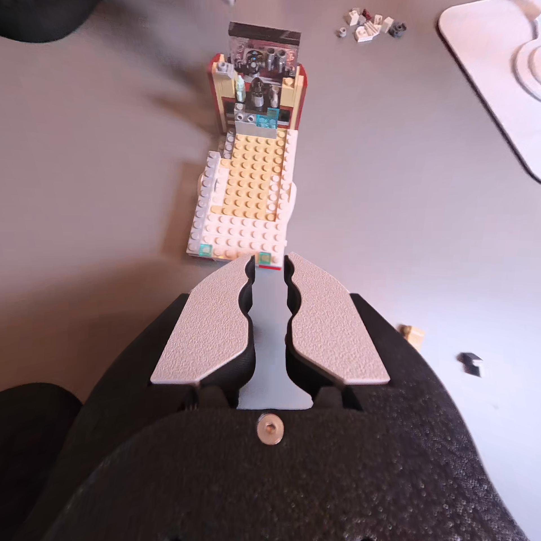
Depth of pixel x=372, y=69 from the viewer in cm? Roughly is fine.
23 centimetres.

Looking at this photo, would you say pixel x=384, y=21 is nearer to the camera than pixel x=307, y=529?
Nope.

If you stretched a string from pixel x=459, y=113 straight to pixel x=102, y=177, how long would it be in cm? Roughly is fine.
33 centimetres.

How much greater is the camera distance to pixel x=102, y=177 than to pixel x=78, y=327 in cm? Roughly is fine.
3 centimetres.

